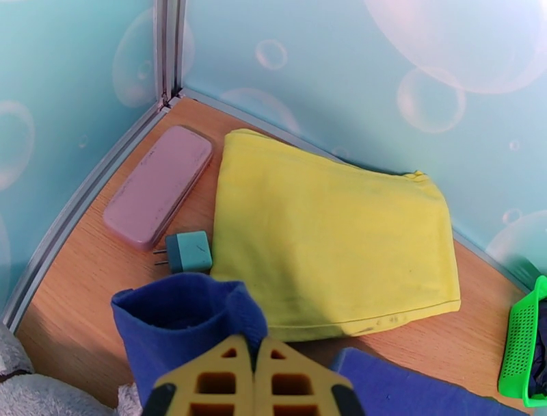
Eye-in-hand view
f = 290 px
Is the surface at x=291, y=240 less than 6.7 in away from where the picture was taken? No.
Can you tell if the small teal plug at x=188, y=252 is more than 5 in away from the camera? Yes.
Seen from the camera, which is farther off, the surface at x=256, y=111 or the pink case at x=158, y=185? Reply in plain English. The surface at x=256, y=111.
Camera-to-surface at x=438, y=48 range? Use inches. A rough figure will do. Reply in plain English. Maybe 10 in.
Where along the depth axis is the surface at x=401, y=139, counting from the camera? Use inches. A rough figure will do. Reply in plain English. Roughly 15 in from the viewpoint.
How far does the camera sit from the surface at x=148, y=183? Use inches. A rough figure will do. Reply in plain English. 13 in from the camera.
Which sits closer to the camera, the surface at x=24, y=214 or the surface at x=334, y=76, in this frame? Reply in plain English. Going with the surface at x=24, y=214.
